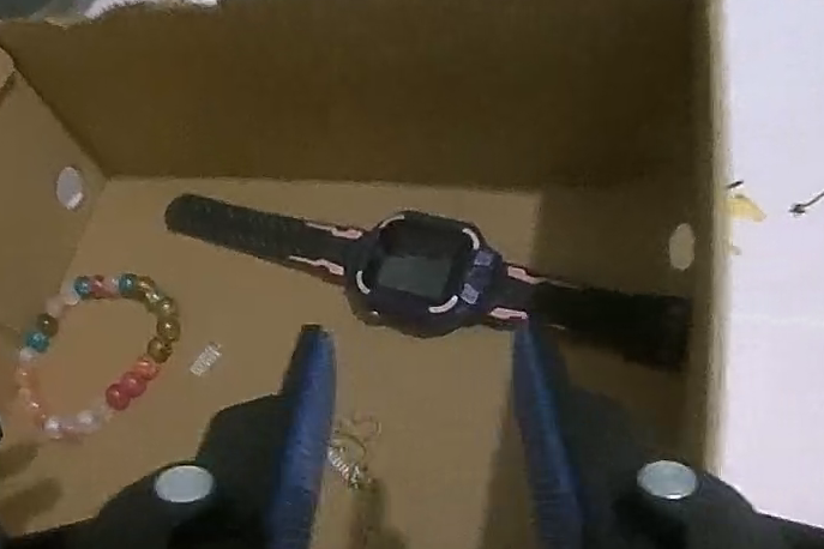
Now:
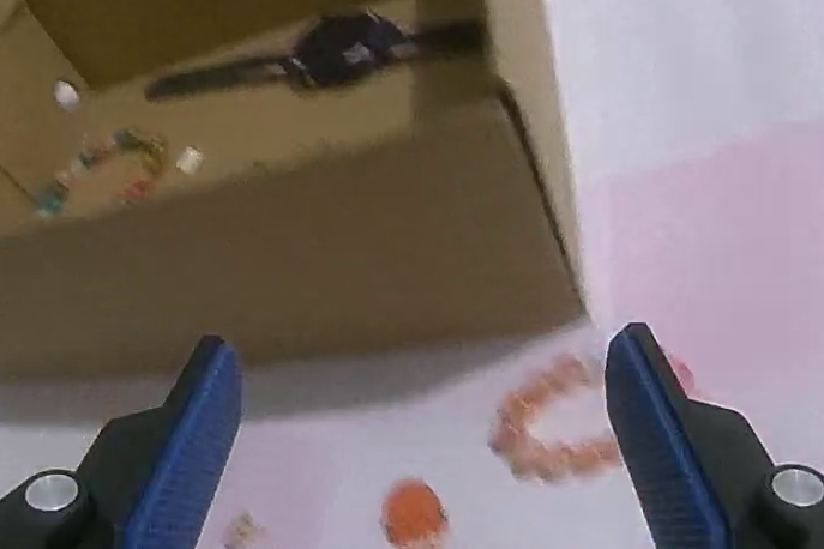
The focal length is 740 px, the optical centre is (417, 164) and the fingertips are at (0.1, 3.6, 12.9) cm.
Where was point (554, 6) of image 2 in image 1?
[732, 296]
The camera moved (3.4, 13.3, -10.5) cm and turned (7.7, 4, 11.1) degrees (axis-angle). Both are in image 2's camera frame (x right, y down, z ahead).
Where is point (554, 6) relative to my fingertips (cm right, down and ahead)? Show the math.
Match in image 1: (732, 296)
Lens distortion: large, but it has little effect on this depth
Without the rotation = (732, 296) rotated by (-7.7, -4, -11.1) degrees = (709, 337)
Disparity in y = 337 - 6 = 331 px
Pixels from centre = 337 - 164 = 173 px
Depth = (focal length * move down - pixels from centre * move ahead) / disparity = (740 * 13.3 - 173 * (-10.5)) / 331 = (9842 - (-1816.5)) / 331 = 11658.5 / 331 = 35.2 cm
Right of the camera ~ 6.7 cm
Down from the camera ~ -7.8 cm
Offset = (right, down, depth) - fingertips = (6.7, -7.8, 35.2) - (0.1, 3.6, 12.9) = (6.6, -11.4, 22.3) cm
Between the fingers? no
